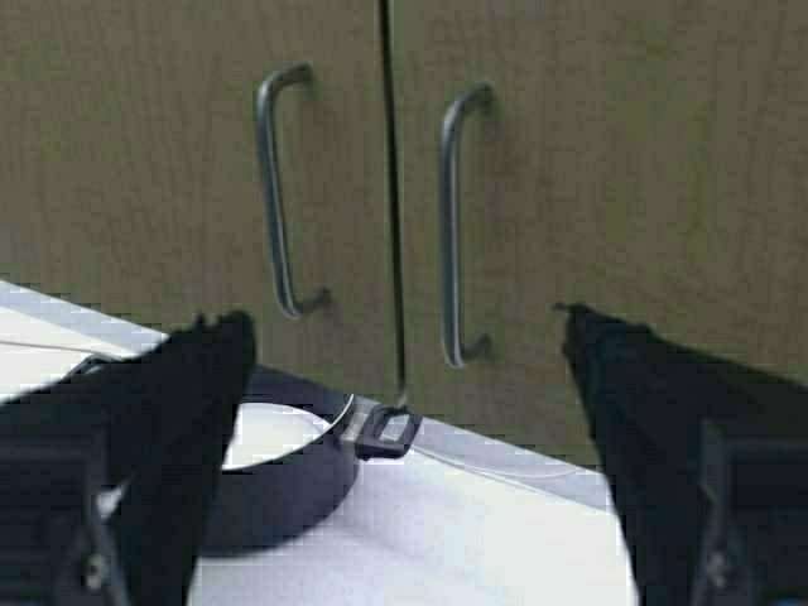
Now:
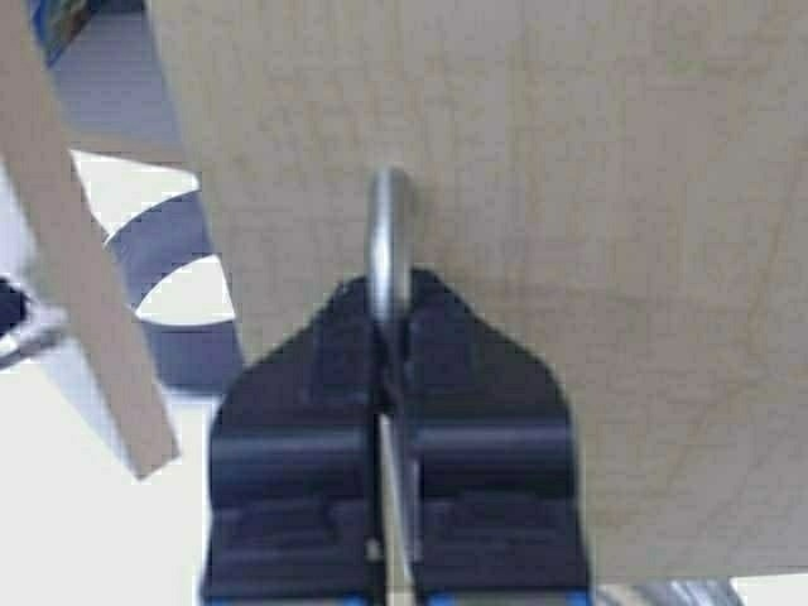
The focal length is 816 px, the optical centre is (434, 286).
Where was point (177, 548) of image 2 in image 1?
out of view
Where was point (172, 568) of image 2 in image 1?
out of view
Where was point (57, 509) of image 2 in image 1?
out of view
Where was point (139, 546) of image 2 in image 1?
out of view
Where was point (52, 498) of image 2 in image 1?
out of view
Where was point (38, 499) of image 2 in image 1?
out of view
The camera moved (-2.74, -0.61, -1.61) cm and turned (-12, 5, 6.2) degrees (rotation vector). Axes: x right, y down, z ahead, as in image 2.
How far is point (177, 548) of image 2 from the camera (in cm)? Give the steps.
Match in image 1: out of view, so can't triangulate
Estimated depth ≈ 51.0 cm
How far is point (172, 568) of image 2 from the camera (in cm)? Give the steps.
Match in image 1: out of view, so can't triangulate
Estimated depth ≈ 49.9 cm
